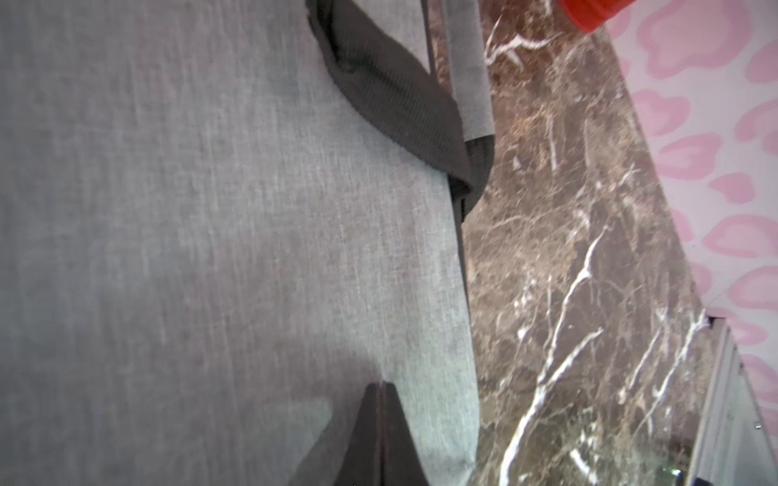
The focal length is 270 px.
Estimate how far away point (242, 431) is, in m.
0.078
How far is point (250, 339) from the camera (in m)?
0.078
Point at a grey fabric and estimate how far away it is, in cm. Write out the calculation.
Location: (466, 51)
Edges: (450, 70), (486, 66)
Span in pixels = sqrt((486 - 450)**2 + (70 - 66)**2) = 36 px
Physical span ~ 2.0 cm
Depth = focal length * physical span / span in pixels = 270 * 2.0 / 36 = 15.0 cm
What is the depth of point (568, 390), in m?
0.192
